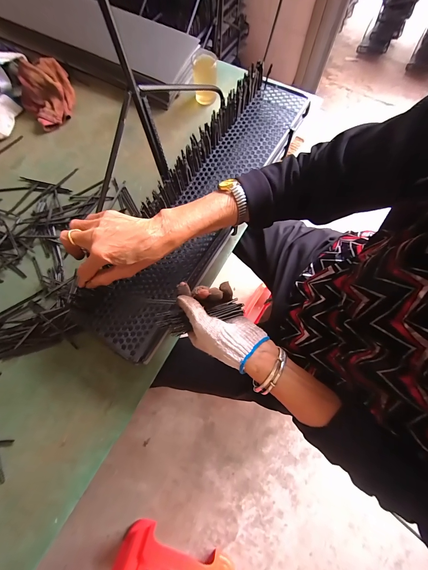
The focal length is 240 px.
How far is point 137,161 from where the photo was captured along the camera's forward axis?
1.908 ft

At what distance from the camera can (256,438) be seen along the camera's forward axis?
3.094 feet

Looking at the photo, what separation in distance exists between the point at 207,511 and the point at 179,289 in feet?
3.25

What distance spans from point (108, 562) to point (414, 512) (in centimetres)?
114.1

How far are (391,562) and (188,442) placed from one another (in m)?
0.82

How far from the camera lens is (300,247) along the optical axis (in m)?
0.52

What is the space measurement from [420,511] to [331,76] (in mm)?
1952

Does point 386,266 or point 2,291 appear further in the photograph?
point 2,291

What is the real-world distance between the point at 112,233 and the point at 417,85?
6.724 feet

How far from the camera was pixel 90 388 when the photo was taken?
0.43 metres

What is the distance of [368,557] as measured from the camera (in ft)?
2.77

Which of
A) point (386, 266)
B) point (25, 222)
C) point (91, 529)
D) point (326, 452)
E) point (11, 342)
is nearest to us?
point (386, 266)

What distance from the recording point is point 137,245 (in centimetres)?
29.3

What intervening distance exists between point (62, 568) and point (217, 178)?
1.31m

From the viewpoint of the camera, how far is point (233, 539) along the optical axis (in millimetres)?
837

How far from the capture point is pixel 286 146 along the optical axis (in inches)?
19.60

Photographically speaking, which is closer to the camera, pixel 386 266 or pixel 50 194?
pixel 386 266

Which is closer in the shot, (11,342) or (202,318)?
(202,318)

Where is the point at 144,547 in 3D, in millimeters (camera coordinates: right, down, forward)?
(-223, 837, 759)

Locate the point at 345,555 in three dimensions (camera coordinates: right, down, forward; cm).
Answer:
(46.0, 95.0, 83.6)

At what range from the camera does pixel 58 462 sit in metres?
0.40

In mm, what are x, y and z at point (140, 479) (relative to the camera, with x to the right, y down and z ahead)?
(-274, 729, 893)

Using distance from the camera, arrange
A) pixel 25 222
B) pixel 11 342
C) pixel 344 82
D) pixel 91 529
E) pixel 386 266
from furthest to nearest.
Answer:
1. pixel 344 82
2. pixel 91 529
3. pixel 25 222
4. pixel 11 342
5. pixel 386 266
